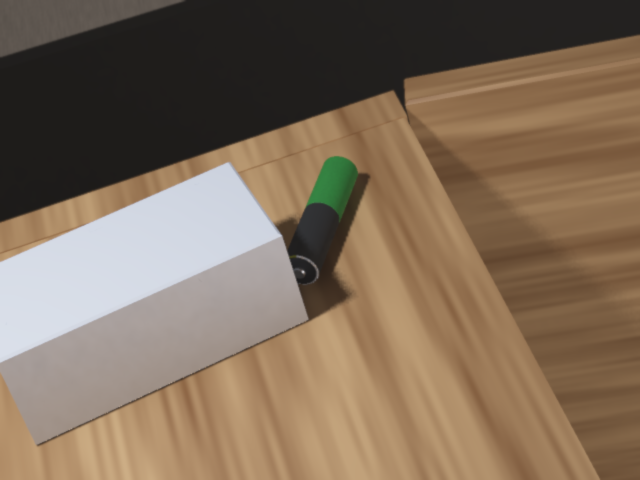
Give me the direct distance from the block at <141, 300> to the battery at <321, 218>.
6.5 centimetres

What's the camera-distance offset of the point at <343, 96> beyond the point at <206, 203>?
105.6 centimetres

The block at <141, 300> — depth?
41.8 centimetres

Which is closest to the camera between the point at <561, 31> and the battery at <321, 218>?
the battery at <321, 218>

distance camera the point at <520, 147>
52.1 centimetres

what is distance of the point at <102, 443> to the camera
42.5 centimetres

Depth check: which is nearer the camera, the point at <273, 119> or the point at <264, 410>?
the point at <264, 410>

